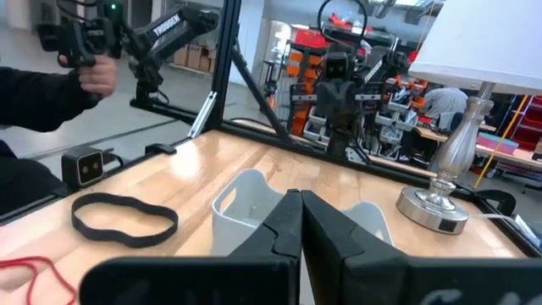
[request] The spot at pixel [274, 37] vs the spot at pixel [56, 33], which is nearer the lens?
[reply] The spot at pixel [56, 33].
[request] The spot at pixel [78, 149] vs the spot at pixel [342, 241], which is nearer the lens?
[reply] The spot at pixel [342, 241].
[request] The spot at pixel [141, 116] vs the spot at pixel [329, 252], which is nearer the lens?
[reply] The spot at pixel [329, 252].
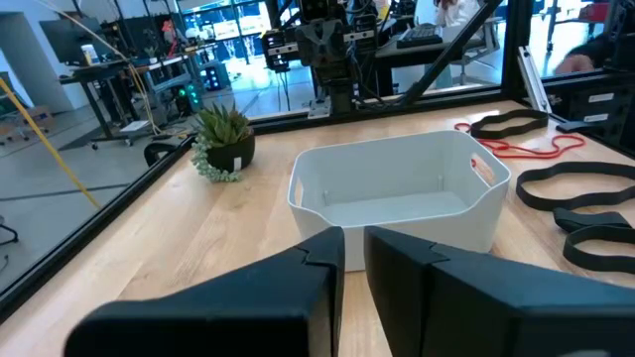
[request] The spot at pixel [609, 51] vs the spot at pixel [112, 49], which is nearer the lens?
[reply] The spot at pixel [609, 51].
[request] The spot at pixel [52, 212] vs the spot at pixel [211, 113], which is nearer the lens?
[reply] The spot at pixel [211, 113].
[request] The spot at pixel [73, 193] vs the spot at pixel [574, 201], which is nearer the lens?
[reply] The spot at pixel [574, 201].
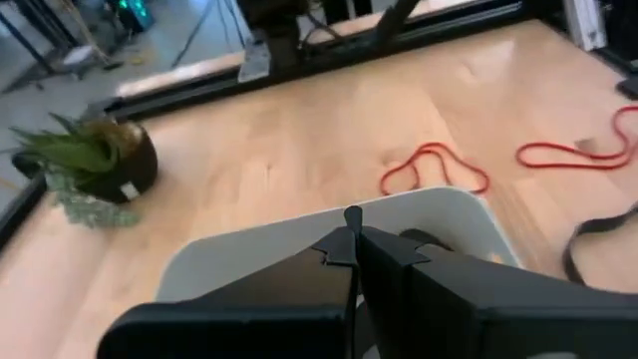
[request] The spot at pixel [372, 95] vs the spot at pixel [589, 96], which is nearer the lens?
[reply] The spot at pixel [589, 96].
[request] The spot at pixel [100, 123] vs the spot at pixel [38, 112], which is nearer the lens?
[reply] The spot at pixel [100, 123].
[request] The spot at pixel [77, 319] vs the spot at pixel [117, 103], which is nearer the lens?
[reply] The spot at pixel [77, 319].
